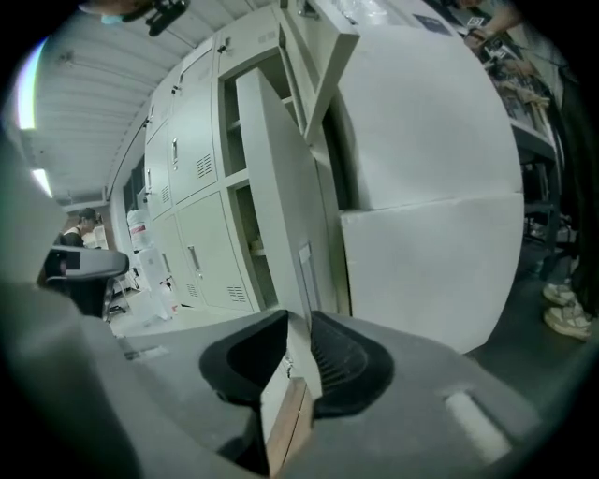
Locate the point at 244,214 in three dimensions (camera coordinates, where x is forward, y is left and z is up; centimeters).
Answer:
(45.1, 18.4, 8.9)

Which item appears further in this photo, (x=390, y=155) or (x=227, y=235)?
(x=227, y=235)

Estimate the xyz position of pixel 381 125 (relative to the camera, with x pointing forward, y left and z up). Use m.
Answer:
(0.195, -0.151, 0.214)

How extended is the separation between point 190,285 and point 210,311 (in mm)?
149

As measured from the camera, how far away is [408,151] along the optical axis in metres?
0.20

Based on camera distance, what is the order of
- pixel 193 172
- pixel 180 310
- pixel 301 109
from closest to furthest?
pixel 301 109, pixel 193 172, pixel 180 310

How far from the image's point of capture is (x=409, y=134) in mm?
184

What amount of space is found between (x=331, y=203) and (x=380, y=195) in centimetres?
9.7

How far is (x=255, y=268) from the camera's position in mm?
460

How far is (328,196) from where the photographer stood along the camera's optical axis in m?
0.28

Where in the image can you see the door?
(280, 216)

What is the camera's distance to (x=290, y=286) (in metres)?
0.10

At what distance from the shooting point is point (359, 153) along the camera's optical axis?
0.24 m

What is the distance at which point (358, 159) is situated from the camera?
0.25 m

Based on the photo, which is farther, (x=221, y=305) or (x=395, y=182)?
(x=221, y=305)

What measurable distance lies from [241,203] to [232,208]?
0.05 metres

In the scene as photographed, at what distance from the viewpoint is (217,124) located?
1.081ft

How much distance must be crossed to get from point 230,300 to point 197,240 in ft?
0.84
